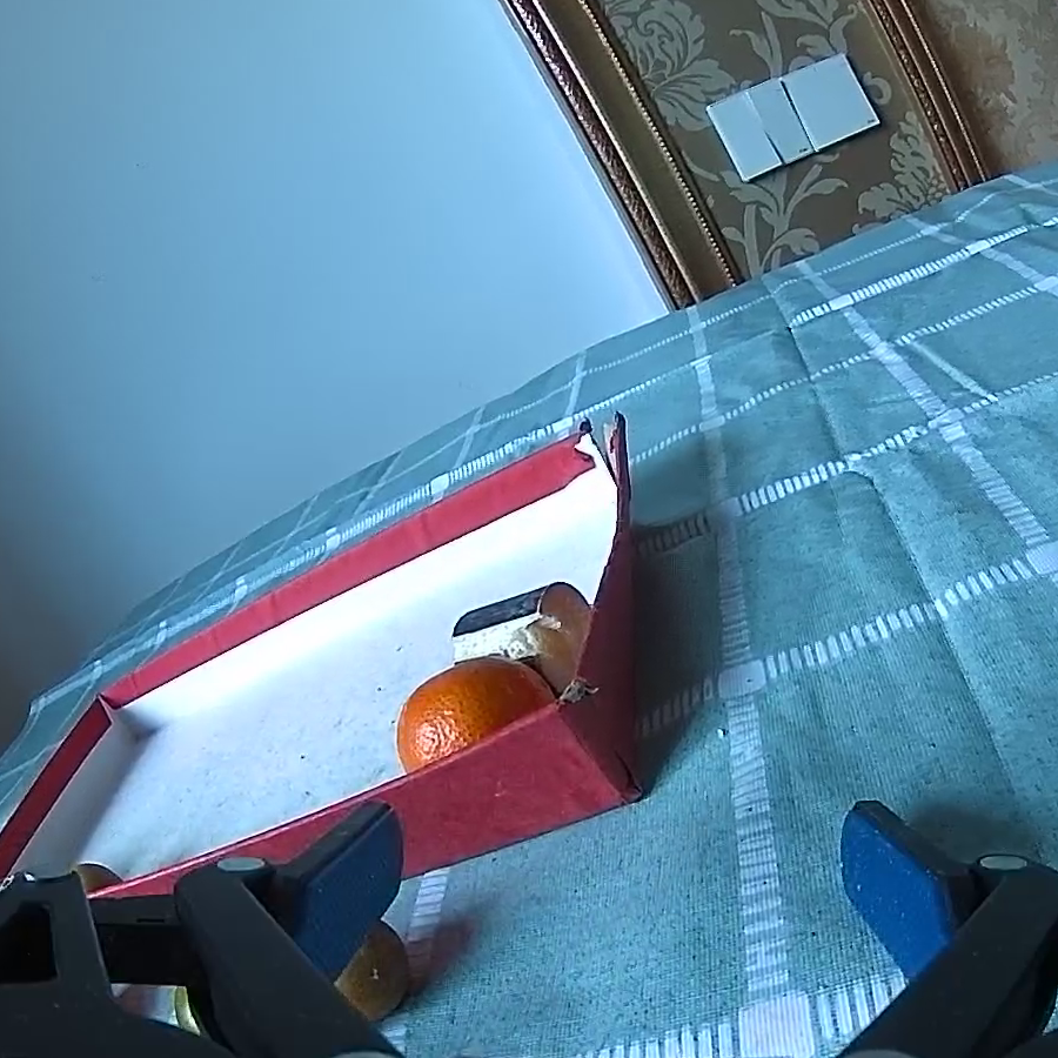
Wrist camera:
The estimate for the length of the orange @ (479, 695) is 4.0 cm.
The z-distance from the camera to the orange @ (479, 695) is 21.3 cm.
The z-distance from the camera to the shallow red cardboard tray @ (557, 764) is 20.3 cm.
